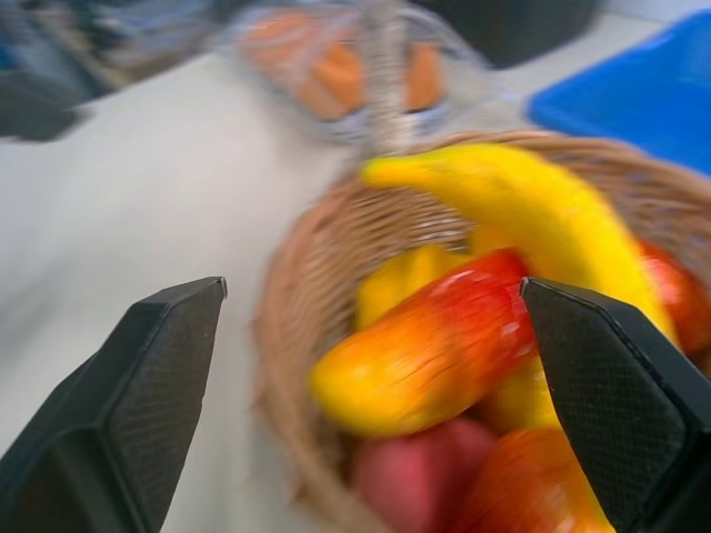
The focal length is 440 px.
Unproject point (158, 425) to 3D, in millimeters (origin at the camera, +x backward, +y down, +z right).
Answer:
(-66, 24, -29)

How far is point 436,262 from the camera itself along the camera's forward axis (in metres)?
0.21

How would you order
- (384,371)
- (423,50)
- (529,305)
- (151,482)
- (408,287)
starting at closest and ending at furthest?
(151,482) → (529,305) → (384,371) → (408,287) → (423,50)

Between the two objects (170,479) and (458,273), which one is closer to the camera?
(170,479)

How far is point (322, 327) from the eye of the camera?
0.19 meters

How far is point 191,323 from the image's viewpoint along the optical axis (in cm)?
8.0

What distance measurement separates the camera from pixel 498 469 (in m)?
0.12

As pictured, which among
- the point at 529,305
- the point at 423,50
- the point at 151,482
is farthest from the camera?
the point at 423,50

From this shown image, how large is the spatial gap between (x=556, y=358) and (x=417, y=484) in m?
0.07

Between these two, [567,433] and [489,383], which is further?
[489,383]

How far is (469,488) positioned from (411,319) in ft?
0.18

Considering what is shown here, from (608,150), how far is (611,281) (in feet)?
0.31

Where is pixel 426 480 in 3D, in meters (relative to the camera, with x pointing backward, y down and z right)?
(-0.134, 0.066, 0.023)

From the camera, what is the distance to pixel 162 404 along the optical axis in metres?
0.07

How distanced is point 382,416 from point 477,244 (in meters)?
0.10

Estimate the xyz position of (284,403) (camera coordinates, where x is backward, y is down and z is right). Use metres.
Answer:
(-0.135, 0.043, -0.020)

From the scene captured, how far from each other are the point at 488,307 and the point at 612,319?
84 millimetres

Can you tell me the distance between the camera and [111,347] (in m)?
0.06

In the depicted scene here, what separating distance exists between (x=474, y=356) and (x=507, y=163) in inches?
2.92

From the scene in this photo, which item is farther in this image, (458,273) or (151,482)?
(458,273)

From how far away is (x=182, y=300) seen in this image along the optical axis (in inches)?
3.03

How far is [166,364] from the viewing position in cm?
6.9

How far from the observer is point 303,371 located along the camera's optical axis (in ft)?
0.54
